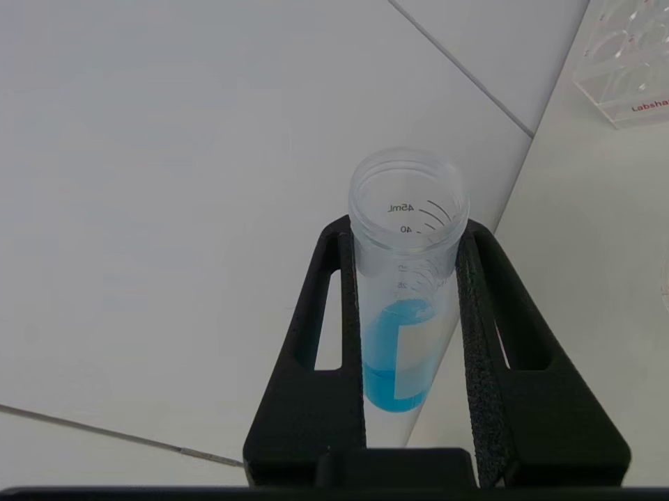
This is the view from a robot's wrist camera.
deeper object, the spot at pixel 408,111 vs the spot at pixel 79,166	The spot at pixel 408,111
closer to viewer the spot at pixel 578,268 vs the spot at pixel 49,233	The spot at pixel 49,233
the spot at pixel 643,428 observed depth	282 mm
